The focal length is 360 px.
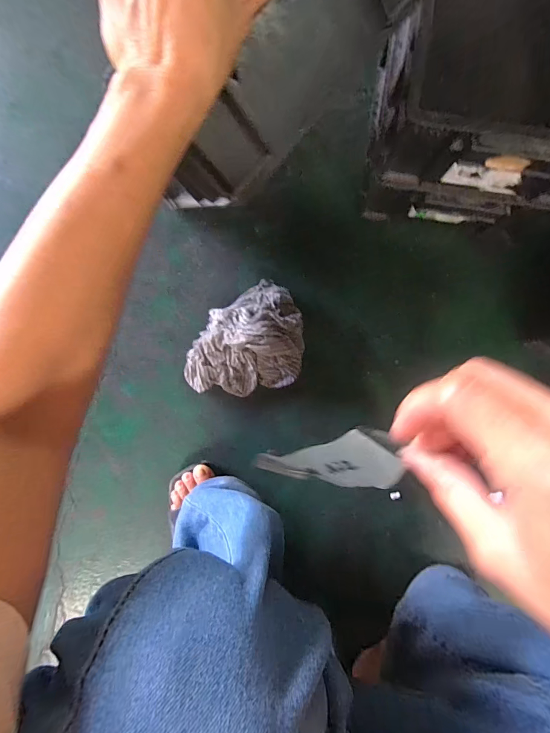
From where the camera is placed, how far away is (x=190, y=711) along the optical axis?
0.409 feet

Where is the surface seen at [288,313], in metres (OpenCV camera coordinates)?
(0.019, -0.075, 0.502)

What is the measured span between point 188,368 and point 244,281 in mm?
158

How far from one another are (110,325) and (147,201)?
75 millimetres

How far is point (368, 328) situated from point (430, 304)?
114mm

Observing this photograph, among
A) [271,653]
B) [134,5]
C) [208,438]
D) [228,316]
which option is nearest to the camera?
[271,653]

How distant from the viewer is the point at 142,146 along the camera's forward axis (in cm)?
19.3

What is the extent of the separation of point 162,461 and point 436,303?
50.4 centimetres

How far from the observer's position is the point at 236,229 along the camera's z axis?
54.8 cm

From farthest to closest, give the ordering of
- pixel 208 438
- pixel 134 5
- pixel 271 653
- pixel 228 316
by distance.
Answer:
pixel 208 438
pixel 228 316
pixel 134 5
pixel 271 653

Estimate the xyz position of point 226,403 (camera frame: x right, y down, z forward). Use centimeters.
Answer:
(-7.7, 5.9, 56.2)

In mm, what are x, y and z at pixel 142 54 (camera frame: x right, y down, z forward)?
(-72, -171, 195)

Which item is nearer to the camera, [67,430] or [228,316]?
[67,430]

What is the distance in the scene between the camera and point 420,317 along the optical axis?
565mm

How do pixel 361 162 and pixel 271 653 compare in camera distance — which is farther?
pixel 361 162

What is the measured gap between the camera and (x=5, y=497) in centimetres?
16.3

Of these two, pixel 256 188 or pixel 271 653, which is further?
pixel 256 188

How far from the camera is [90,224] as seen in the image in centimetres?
18.3

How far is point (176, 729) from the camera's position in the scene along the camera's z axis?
12.1 centimetres

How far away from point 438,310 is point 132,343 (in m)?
0.484

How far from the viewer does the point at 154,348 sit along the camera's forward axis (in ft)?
1.797

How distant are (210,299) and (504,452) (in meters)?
0.486

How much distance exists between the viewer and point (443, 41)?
53.6cm
